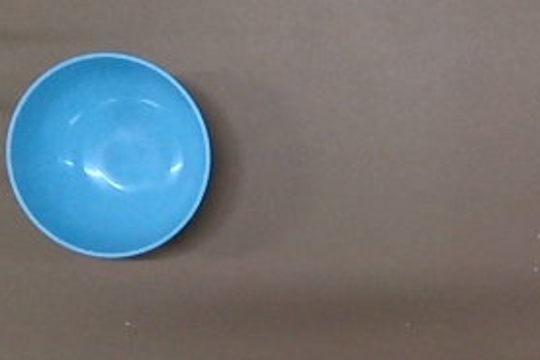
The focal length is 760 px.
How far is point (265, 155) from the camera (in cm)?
54.9
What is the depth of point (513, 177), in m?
0.55
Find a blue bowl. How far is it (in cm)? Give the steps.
Pixel: (106, 151)
Edge pixels: (6, 155), (210, 155)
Size in the image = 210 − 6 = 204 px
Actual size ≈ 13.2 cm
Depth = focal length × actual size ÷ size in the image = 760 × 13.2 ÷ 204 = 49.2 cm
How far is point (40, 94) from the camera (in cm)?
49.6
